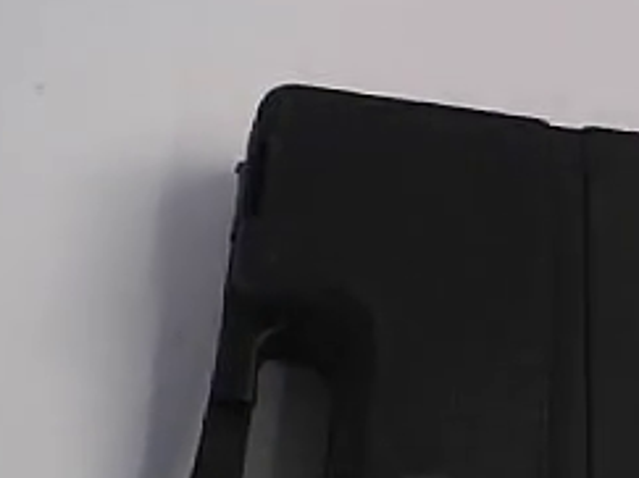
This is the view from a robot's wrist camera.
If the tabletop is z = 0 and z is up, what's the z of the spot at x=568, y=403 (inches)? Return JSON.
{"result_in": 2.2}
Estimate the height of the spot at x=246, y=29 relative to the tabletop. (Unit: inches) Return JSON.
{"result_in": 0.0}
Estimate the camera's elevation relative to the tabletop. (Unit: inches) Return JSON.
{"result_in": 16.0}
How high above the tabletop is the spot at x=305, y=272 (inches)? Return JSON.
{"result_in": 2.2}
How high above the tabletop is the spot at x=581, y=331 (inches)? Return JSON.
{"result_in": 2.2}
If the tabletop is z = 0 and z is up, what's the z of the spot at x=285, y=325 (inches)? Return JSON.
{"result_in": 1.5}
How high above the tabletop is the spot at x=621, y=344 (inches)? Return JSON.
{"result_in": 2.2}
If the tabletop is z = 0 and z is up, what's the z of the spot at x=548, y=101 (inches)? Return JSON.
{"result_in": 0.0}
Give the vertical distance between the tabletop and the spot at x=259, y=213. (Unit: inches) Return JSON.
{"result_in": 2.2}
